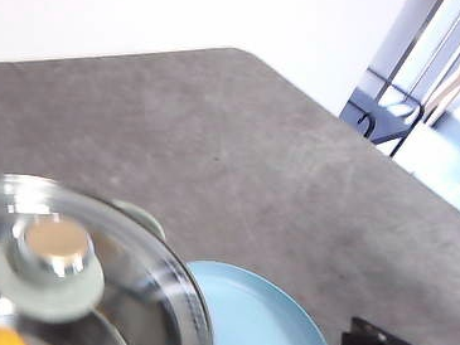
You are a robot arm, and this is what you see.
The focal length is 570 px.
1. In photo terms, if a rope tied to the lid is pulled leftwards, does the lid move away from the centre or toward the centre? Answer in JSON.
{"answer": "away from the centre"}
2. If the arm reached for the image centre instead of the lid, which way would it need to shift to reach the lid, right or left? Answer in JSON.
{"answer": "left"}
